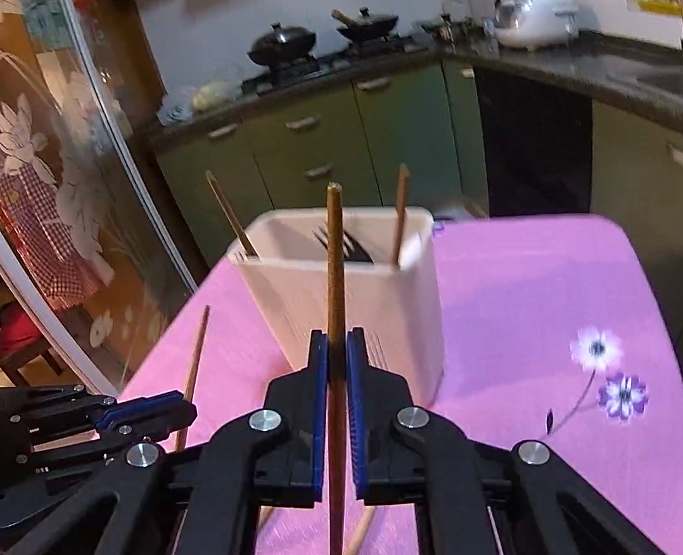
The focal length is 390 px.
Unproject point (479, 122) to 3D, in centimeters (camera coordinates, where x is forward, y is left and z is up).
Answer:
(133.3, -53.1, 57.9)

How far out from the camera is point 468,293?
40.8cm

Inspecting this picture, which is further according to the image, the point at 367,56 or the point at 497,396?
the point at 367,56

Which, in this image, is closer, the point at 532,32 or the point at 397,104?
the point at 532,32

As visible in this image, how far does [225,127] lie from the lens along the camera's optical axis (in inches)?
56.32

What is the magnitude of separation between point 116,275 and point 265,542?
3.293 feet

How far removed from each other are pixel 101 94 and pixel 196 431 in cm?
129.2

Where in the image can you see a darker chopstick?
(335, 263)

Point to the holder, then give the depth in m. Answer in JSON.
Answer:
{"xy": [384, 301], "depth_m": 0.239}

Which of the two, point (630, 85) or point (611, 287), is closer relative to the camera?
point (611, 287)

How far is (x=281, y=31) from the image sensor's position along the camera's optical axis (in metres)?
1.414

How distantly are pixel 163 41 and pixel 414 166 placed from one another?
4.743 ft

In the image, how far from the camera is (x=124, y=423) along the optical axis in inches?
7.14

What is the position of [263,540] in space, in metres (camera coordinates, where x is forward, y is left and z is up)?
(0.249, 0.058, -0.206)

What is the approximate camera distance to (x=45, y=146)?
2.474 ft

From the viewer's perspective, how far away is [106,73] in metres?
1.212

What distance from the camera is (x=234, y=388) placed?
1.268ft

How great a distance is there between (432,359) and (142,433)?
0.205 m

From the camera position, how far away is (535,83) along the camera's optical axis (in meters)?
0.892
